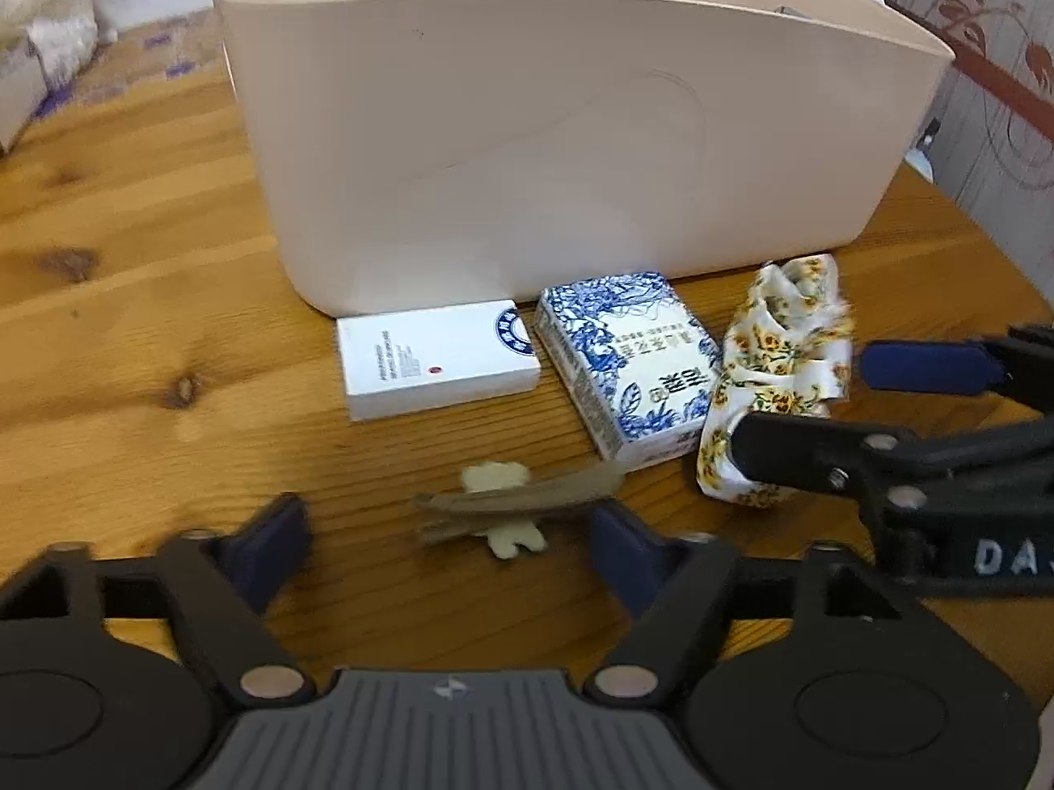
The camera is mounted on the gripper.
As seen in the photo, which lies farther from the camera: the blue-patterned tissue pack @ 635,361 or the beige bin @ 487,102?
the blue-patterned tissue pack
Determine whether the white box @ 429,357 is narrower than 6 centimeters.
yes
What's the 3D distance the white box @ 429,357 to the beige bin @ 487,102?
about 7.8 centimeters
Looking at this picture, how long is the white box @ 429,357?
about 5.8 centimeters
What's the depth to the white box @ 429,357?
about 18.2 centimeters
